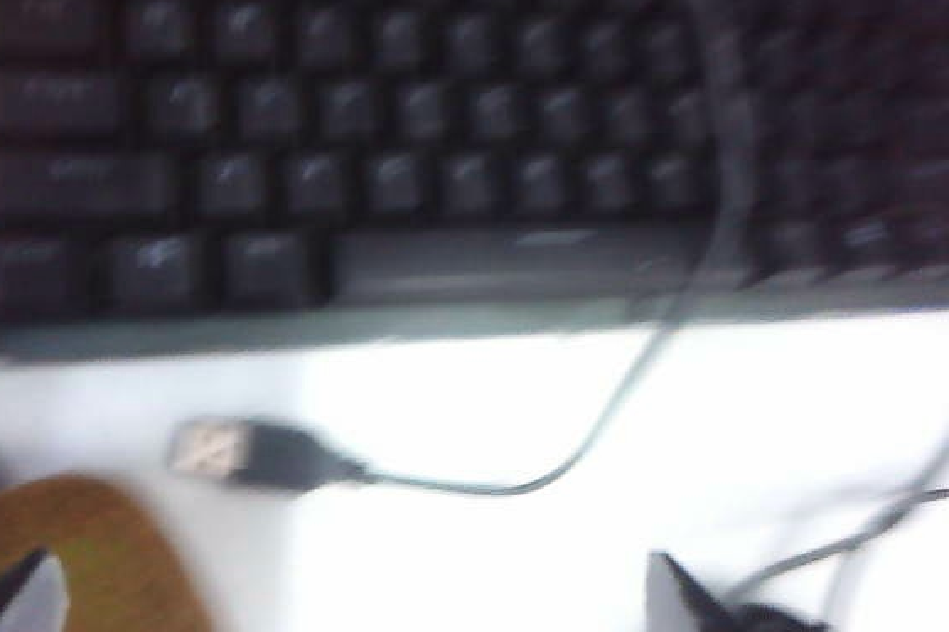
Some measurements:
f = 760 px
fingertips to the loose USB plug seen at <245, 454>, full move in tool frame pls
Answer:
1.4 inches to the left, 2.0 inches down, 2.9 inches forward
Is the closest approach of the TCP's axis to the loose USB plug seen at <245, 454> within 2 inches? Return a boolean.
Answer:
false
